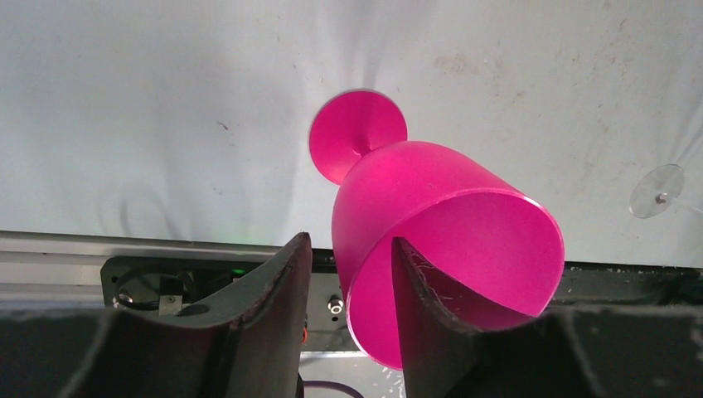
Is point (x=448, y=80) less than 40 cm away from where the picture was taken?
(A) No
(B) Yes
B
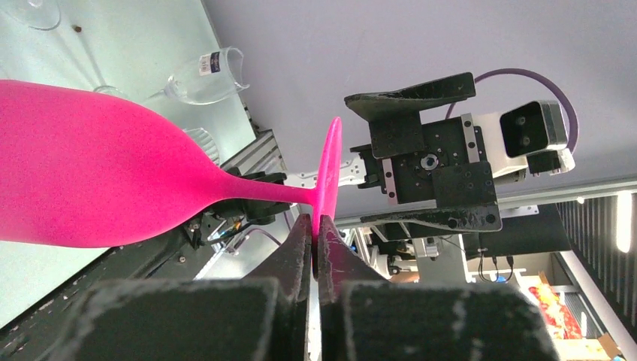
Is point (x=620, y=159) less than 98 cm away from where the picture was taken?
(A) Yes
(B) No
A
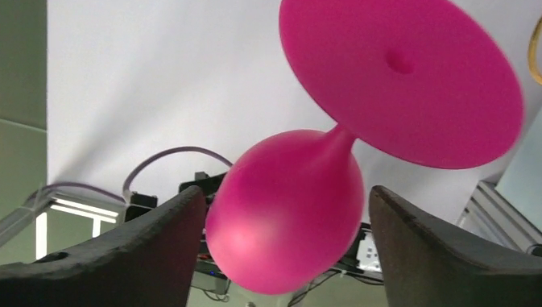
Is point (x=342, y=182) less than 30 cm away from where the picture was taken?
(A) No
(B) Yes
B
